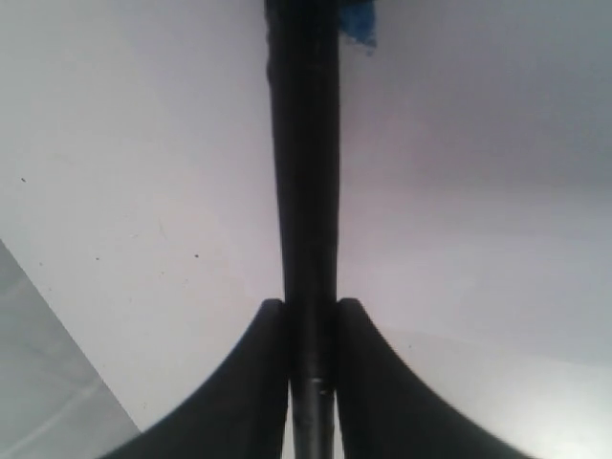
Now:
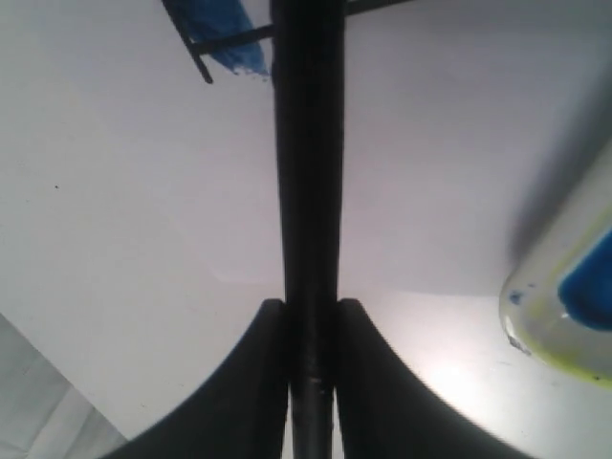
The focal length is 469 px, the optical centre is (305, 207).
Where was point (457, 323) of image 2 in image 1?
out of view
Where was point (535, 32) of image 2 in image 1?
out of view
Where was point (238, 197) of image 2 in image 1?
[419, 267]
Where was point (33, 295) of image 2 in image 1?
[152, 377]
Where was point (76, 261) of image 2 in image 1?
[204, 341]
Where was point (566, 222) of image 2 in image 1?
out of view
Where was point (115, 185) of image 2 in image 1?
[263, 254]
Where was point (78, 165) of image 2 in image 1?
[225, 233]
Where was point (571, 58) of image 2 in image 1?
out of view
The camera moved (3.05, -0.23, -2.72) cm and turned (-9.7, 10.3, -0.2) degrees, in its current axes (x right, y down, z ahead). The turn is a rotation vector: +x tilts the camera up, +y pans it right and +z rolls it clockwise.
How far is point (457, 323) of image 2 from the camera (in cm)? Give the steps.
Same point in image 1: out of view, so can't triangulate
Estimated depth ≈ 16.8 cm
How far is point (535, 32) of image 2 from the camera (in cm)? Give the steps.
Same point in image 1: out of view, so can't triangulate
Estimated depth ≈ 9.3 cm
